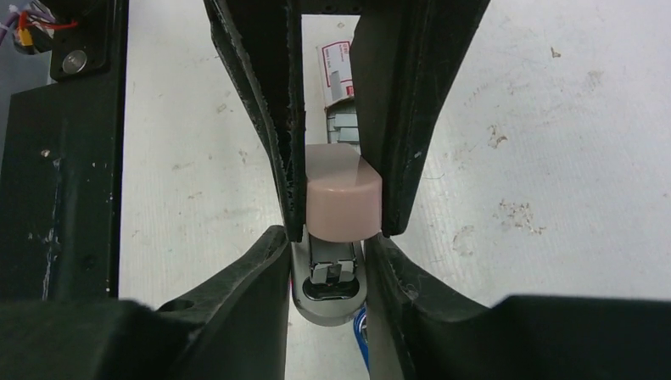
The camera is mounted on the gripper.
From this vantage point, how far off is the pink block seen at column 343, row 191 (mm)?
95mm
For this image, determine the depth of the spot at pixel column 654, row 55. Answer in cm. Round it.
30cm
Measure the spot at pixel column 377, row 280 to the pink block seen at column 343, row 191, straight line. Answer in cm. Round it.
4cm
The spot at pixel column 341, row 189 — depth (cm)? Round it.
9cm
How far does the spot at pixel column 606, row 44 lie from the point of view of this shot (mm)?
315mm
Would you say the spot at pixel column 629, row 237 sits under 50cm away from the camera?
yes
